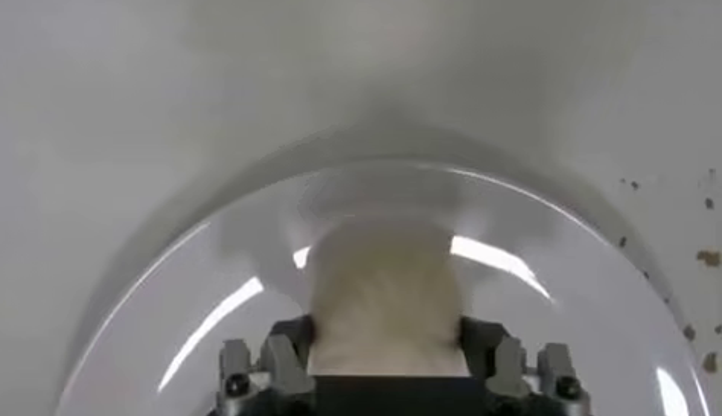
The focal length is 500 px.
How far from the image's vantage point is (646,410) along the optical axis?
0.24 metres

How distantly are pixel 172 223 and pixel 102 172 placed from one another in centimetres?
4.1

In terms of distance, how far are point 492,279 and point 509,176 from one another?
53mm

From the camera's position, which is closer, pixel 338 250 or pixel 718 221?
pixel 338 250

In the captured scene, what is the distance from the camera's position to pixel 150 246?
9.50 inches

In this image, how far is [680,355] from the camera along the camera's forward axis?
0.24 m

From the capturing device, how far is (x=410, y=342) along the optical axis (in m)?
0.22

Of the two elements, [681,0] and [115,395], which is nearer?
[115,395]

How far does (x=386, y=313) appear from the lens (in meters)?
0.23

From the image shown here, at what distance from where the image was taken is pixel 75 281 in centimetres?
23.9

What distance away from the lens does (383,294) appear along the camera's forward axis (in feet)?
0.75

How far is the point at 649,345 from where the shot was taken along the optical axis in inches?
9.42

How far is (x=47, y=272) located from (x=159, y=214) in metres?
0.06

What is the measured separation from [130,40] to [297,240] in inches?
5.08

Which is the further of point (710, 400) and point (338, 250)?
point (710, 400)

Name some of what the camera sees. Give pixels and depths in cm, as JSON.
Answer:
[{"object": "plate", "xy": [175, 332], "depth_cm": 22.6}, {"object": "bun", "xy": [384, 294], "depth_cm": 23.0}]

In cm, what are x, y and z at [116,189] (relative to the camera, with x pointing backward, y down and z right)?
(-24.1, -0.9, -11.9)

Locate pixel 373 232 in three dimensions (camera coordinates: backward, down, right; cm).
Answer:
(-22.8, 1.1, 0.6)
